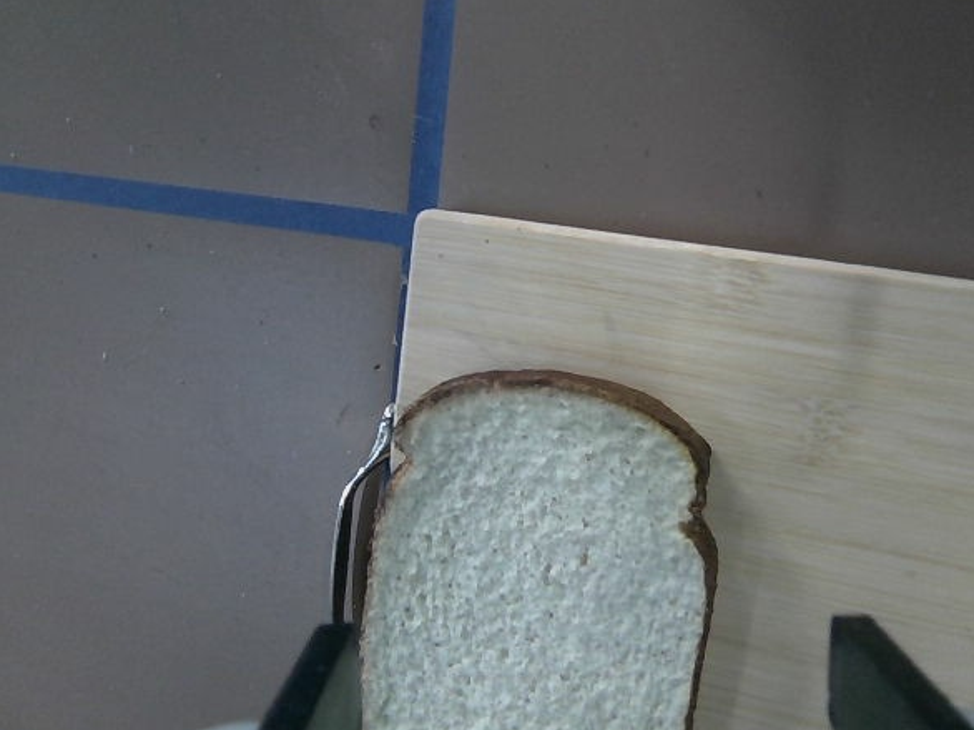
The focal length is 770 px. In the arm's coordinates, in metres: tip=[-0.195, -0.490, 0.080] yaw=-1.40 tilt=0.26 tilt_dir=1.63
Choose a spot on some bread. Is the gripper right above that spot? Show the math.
Bread: pixel (541, 582)
Going straight down, the gripper lands at: (626, 550)
Offset right in the picture ≈ -0.025 m
Offset up in the picture ≈ -0.012 m
Picture right, in the arm's axes = (cos(yaw), sin(yaw)) = (cos(-1.40), sin(-1.40)) = (0.170, -0.985)
Picture up, in the arm's axes = (-sin(yaw), cos(yaw)) = (0.985, 0.170)
Move = offset right · picture right + offset up · picture up = -0.025 · (0.170, -0.985) + (-0.012) · (0.985, 0.170) = (-0.016, 0.023) m
New position = tip + move = (-0.195, -0.490) + (-0.016, 0.023) = (-0.211, -0.467) m
Distance to move = √((-0.016)² + 0.023²) = 0.028 m
Lined up (within 0.02 m)? 0.028 ≥ 0.02, so no
